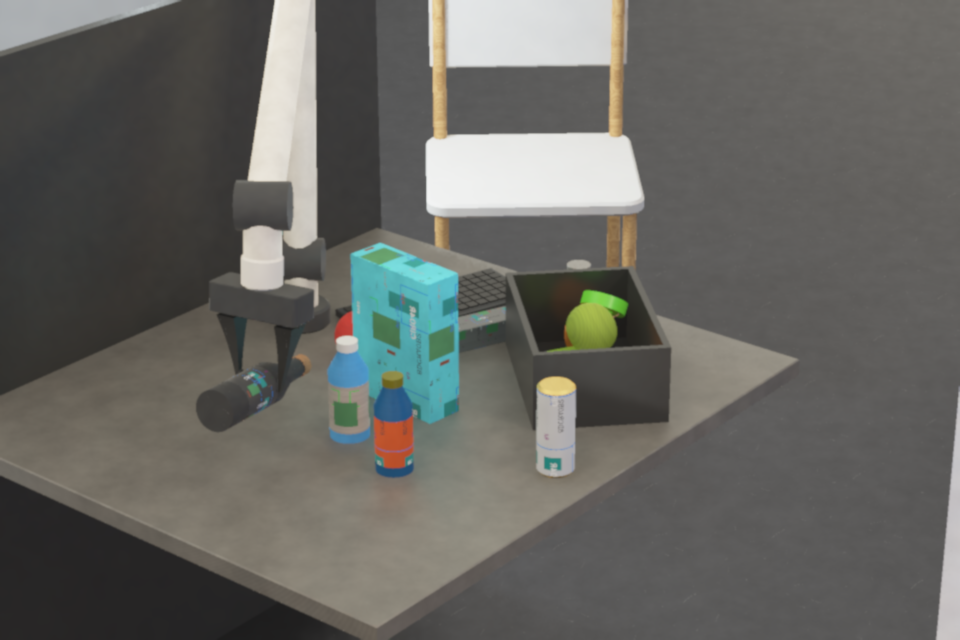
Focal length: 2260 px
How far off is the can near (x=555, y=427) from whoever took this picture, in meters? A rough figure will do. Just the number.
3.1

How far off is the spot at pixel (x=195, y=521) from whoever took this picture, in meters? A rough figure will do. Just the number.
3.0

How far off is the bottle near (x=348, y=394) from whoever took this picture, in meters? A rough figure will do. Just the number.
3.2

How far off is the spot at pixel (x=309, y=565) from whoever took this picture, in meters? A rough figure will do. Just the number.
2.9

